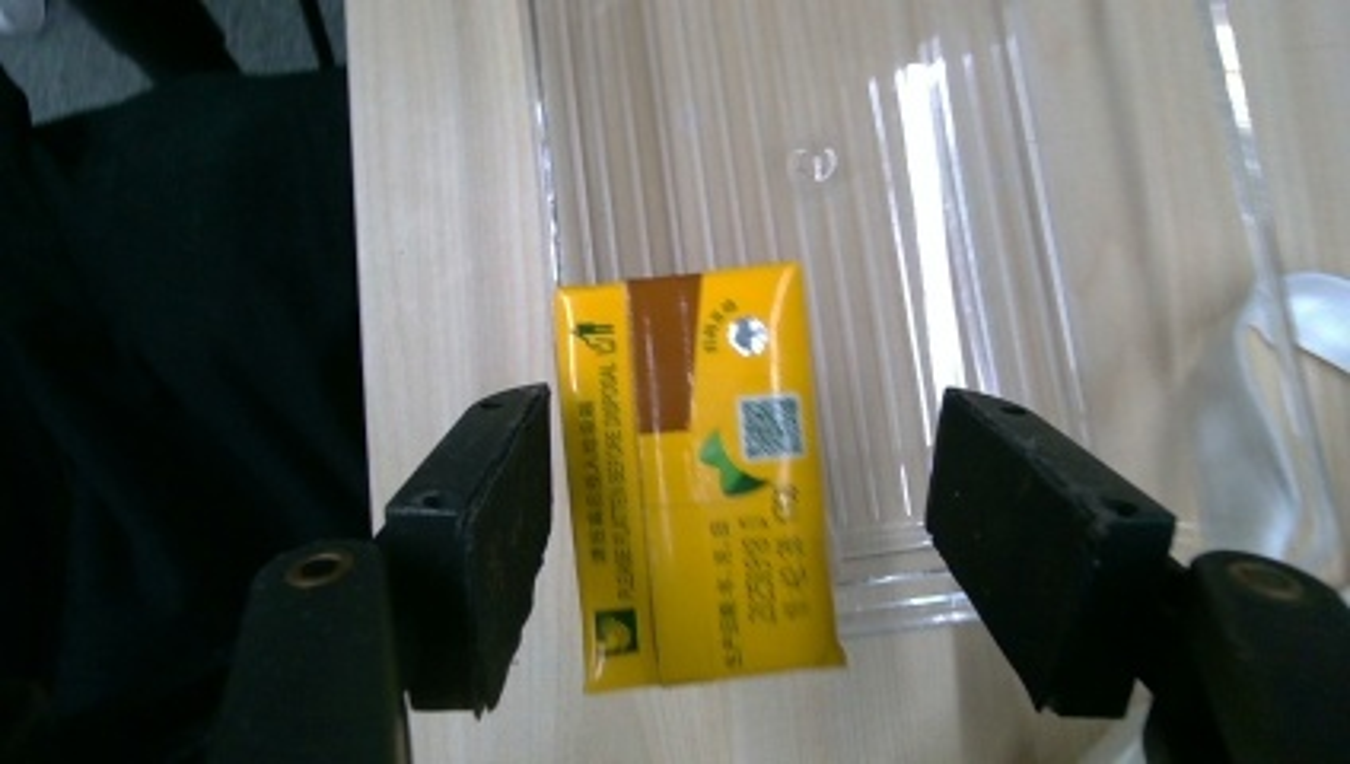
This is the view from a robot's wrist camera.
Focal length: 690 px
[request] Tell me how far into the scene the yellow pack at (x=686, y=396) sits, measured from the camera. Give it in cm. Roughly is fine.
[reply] About 10 cm.
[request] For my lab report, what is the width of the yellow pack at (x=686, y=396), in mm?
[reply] About 37 mm.
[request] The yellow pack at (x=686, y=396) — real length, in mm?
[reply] About 59 mm.
